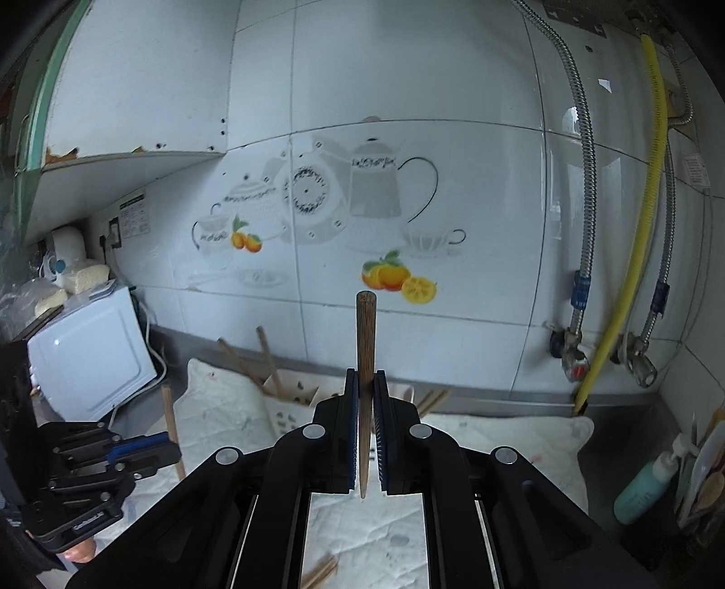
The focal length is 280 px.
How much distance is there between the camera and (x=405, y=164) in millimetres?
300

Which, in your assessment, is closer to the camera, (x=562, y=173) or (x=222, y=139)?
(x=562, y=173)

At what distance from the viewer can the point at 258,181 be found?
1.194 ft

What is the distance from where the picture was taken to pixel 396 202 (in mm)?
321

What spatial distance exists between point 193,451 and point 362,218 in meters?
0.470

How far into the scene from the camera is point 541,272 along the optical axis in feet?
0.964

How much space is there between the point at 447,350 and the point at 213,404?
465 millimetres

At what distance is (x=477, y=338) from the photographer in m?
0.353

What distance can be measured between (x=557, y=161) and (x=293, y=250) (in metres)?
0.375

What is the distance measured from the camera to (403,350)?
395 mm

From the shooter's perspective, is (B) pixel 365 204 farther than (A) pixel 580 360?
Yes

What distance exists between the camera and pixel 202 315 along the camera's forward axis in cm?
51.3

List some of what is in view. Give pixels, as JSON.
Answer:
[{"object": "flexible metal hose", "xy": [585, 150]}]

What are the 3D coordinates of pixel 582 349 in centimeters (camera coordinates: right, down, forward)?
(31.4, 5.8, 30.3)

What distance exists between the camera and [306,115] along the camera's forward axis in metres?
0.307

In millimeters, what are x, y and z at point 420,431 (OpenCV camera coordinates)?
(18, 38, 79)

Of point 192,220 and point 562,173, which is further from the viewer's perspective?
point 192,220

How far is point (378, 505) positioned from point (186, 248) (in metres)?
0.551
